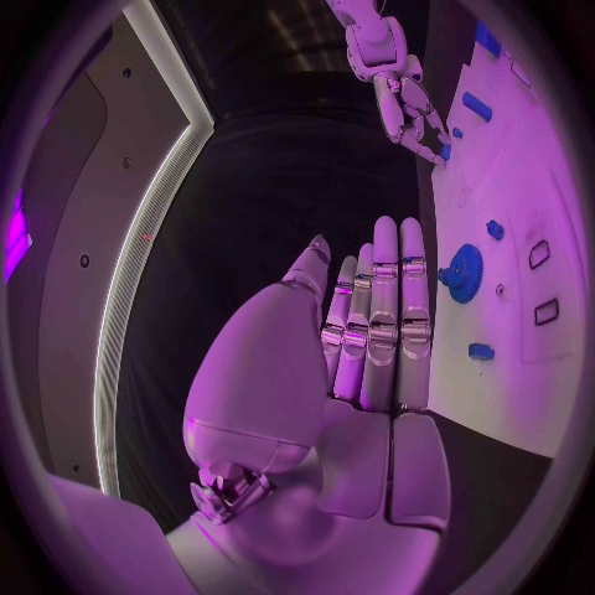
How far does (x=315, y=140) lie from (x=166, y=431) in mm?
1534

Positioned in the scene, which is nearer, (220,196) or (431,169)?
(431,169)

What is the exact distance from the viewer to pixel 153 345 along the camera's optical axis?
81.3 cm

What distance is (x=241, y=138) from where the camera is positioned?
1.00m

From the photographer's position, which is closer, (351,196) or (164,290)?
(351,196)

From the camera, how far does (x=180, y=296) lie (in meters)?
0.81

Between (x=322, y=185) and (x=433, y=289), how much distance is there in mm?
624

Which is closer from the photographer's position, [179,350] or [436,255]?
[436,255]

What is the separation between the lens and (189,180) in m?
1.11

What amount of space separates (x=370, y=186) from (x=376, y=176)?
61 mm

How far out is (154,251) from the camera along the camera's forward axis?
1045mm

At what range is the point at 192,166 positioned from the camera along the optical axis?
115.9 cm

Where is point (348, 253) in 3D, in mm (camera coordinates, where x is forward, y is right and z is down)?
(611, 185, -135)

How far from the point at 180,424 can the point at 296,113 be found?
163.4cm

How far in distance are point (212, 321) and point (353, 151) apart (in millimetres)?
944

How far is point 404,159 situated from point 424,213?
553 millimetres

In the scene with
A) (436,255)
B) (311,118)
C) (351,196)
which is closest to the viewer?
(436,255)

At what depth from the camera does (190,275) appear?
0.82 meters

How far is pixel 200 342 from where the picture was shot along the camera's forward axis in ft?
2.32

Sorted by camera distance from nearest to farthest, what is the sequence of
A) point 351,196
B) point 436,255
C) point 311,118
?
point 436,255 < point 351,196 < point 311,118

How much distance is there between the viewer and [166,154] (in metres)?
0.96

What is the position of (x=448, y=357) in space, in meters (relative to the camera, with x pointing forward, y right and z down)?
(0.159, 0.188, 0.060)

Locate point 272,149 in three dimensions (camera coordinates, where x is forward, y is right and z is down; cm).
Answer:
(84.9, -16.5, -71.0)
